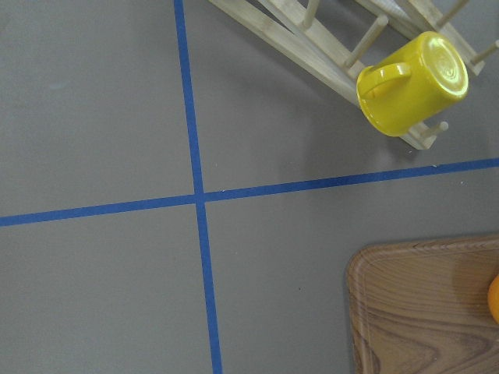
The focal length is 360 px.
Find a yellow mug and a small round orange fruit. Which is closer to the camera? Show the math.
Yellow mug: at (419, 79), depth ≈ 29.5 cm
Small round orange fruit: at (493, 298), depth ≈ 36.1 cm
Compare the depths: 29.5 < 36.1
Closer: yellow mug
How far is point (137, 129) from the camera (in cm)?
39.6
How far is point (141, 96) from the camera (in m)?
0.40
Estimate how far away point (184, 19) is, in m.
0.41
